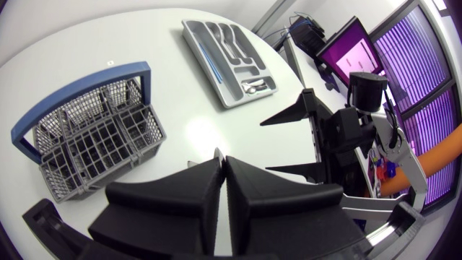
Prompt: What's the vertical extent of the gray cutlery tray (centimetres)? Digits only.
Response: 5.7

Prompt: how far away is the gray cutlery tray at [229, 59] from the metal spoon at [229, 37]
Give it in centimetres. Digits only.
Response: 12.9

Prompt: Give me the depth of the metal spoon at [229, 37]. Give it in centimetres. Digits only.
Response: 62.5

